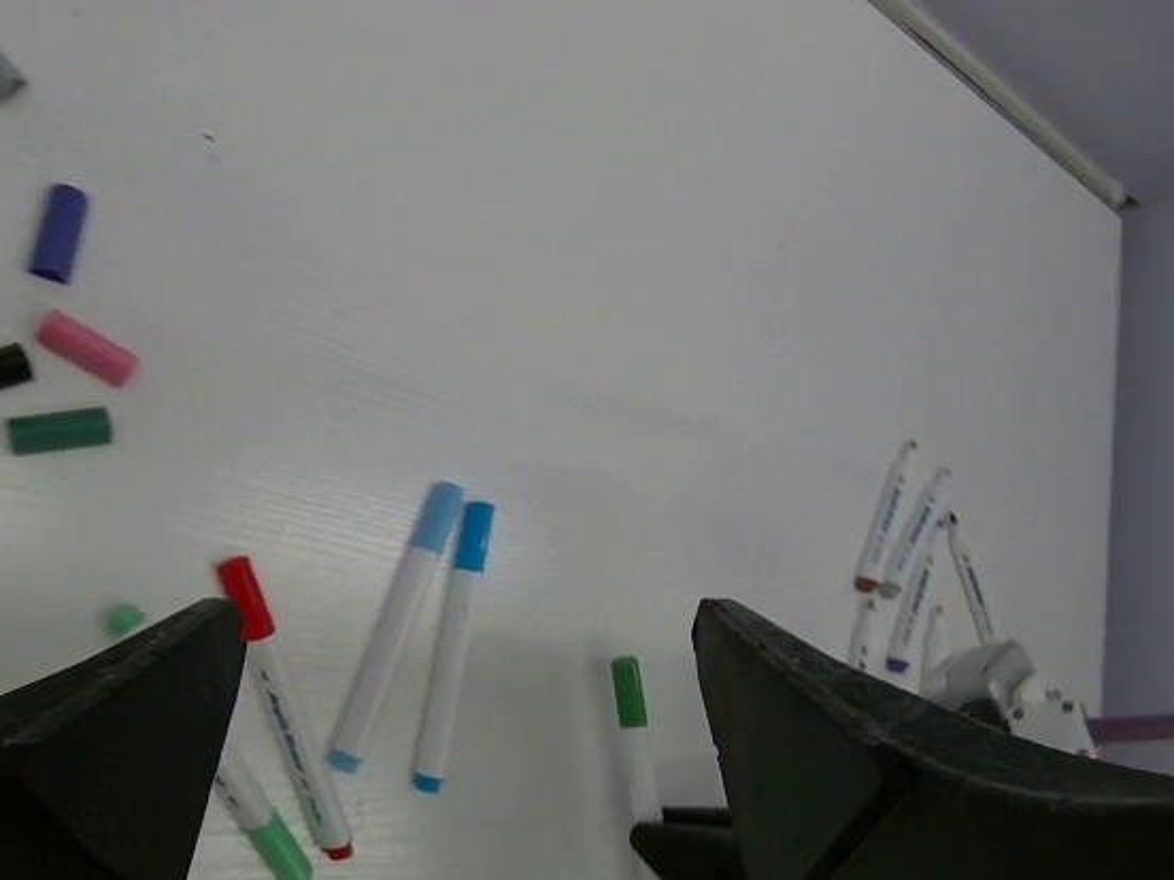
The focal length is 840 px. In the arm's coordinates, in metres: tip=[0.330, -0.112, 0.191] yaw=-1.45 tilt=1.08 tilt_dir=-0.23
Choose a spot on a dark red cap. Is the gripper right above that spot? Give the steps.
Dark red cap: pixel (235, 572)
Spot straight below the gripper: (213, 606)
Error right in the image ≈ 0.006 m
Error up in the image ≈ 0.012 m
Image right, in the arm's axes = (cos(yaw), sin(yaw)) = (cos(-1.45), sin(-1.45)) = (0.121, -0.993)
Image up, in the arm's axes = (-sin(yaw), cos(yaw)) = (0.993, 0.121)
Move = error right × image right + error up × image up = 0.006 × (0.121, -0.993) + 0.012 × (0.993, 0.121) = (0.013, -0.005) m
New position = tip + move = (0.330, -0.112) + (0.013, -0.005) = (0.343, -0.117) m
Length of the move = √(0.013² + (-0.005)²) = 0.014 m
Lined up (within 0.02 m)? 0.014 < 0.02, so yes
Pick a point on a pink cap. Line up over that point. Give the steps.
Pink cap: pixel (79, 345)
Spot straight below the gripper: (213, 606)
Error right in the image ≈ -0.048 m
Error up in the image ≈ 0.086 m
Image right, in the arm's axes = (cos(yaw), sin(yaw)) = (cos(-1.45), sin(-1.45)) = (0.121, -0.993)
Image up, in the arm's axes = (-sin(yaw), cos(yaw)) = (0.993, 0.121)
Move = error right × image right + error up × image up = -0.048 × (0.121, -0.993) + 0.086 × (0.993, 0.121) = (0.080, 0.058) m
New position = tip + move = (0.330, -0.112) + (0.080, 0.058) = (0.410, -0.054) m
Length of the move = √(0.080² + 0.058²) = 0.099 m
Lined up before the move (within 0.02 m)? 0.099 ≥ 0.02, so no
